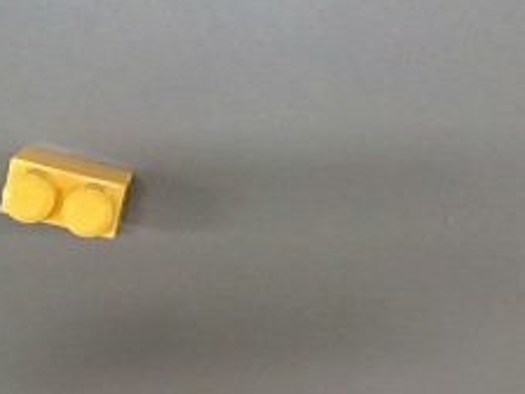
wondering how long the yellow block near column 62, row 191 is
2.4 inches.
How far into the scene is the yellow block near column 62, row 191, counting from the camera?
19.0 inches.
